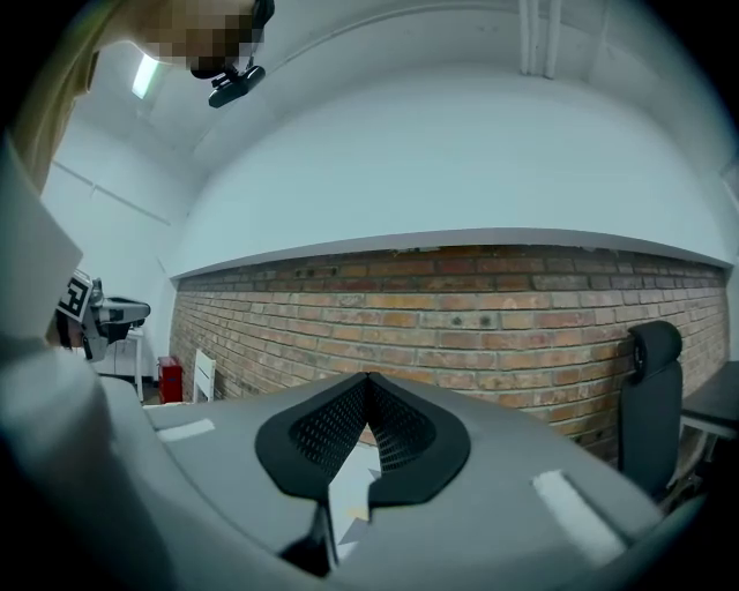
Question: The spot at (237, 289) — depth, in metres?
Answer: 0.925

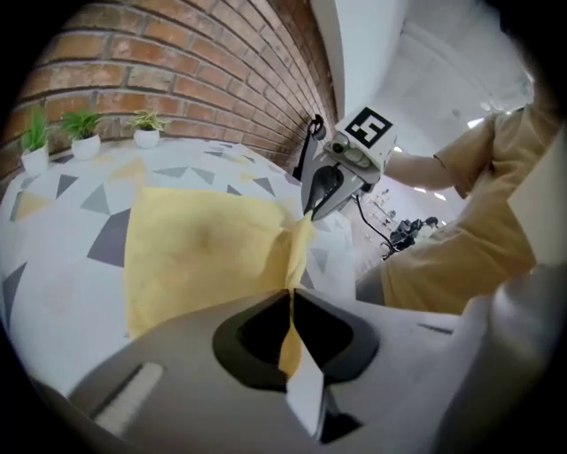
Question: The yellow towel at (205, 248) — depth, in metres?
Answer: 0.139

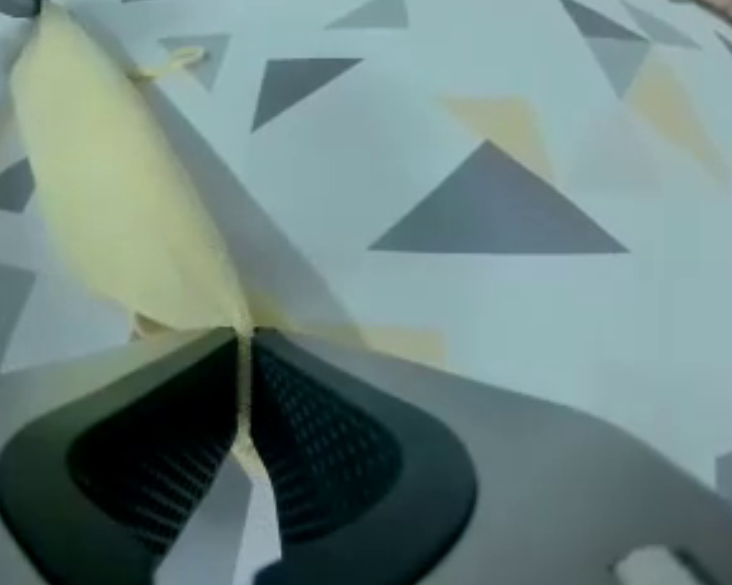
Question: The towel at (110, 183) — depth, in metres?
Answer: 0.141

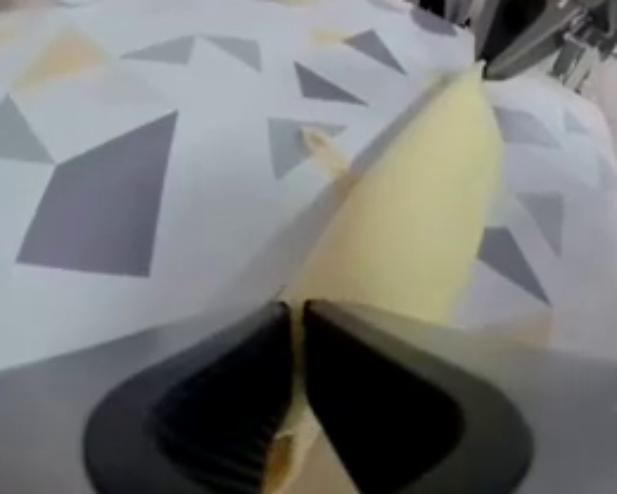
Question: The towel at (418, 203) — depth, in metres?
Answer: 0.184

